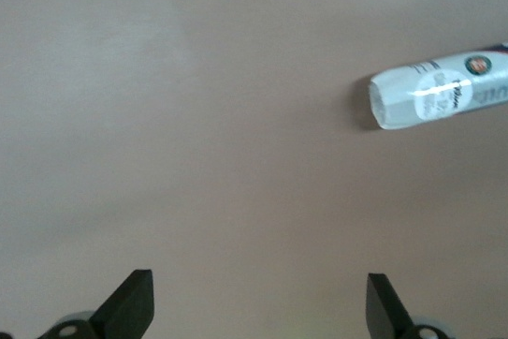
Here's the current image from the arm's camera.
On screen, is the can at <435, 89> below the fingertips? No.
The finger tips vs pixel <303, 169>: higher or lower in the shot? Lower.
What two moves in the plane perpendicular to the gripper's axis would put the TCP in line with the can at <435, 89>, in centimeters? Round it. Right: 19 cm, up: 12 cm.
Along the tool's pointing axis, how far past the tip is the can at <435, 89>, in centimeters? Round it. 27 cm.
